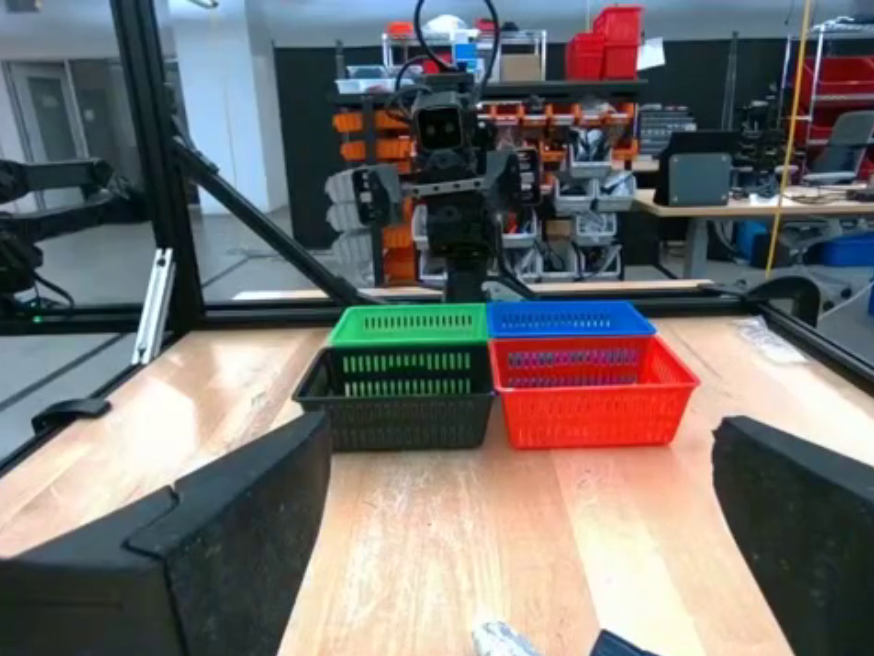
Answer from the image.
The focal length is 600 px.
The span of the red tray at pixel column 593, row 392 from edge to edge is 141 millimeters.
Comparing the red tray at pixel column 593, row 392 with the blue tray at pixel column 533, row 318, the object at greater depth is the blue tray.
